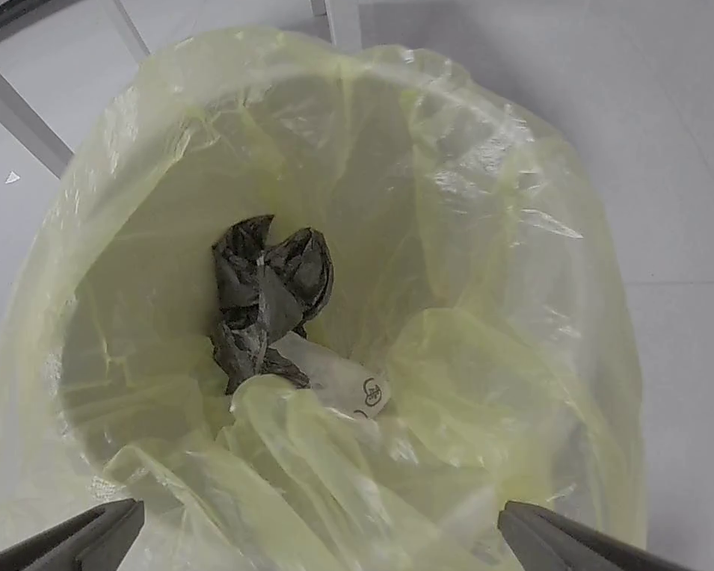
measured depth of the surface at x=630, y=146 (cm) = 44.8
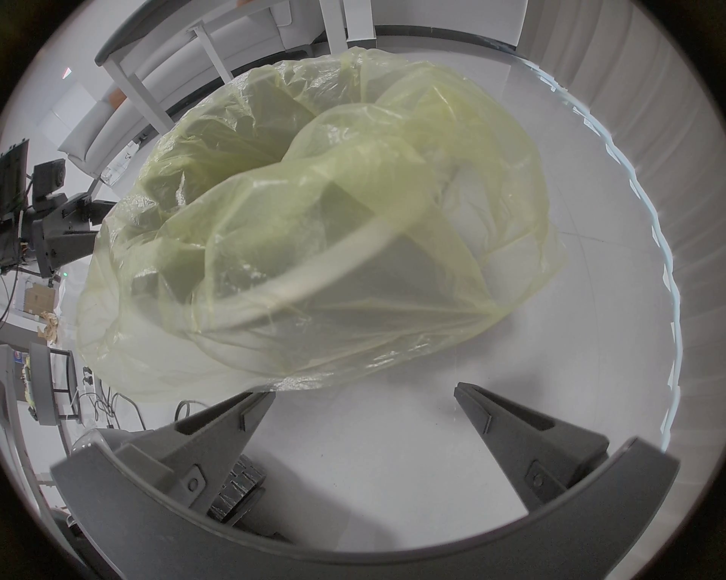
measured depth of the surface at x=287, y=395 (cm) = 27.0
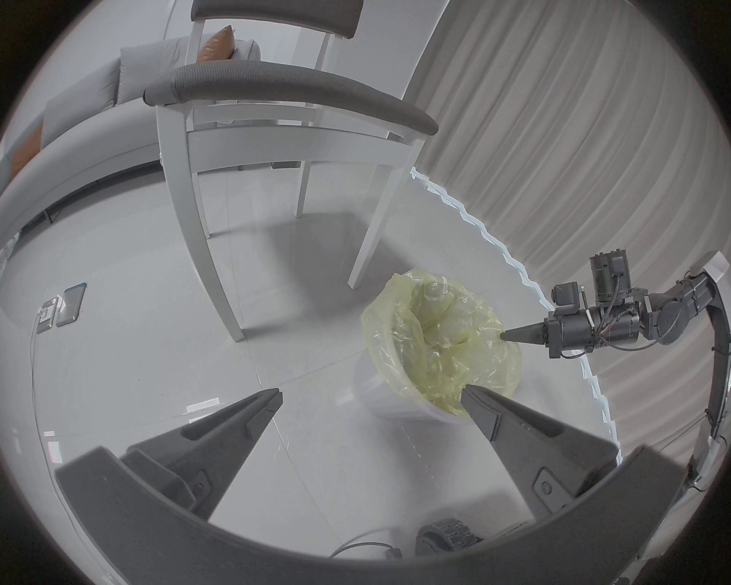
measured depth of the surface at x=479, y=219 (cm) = 129.2
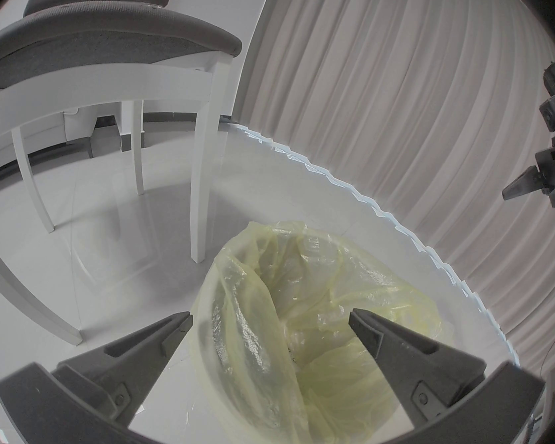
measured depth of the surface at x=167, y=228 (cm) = 44.1
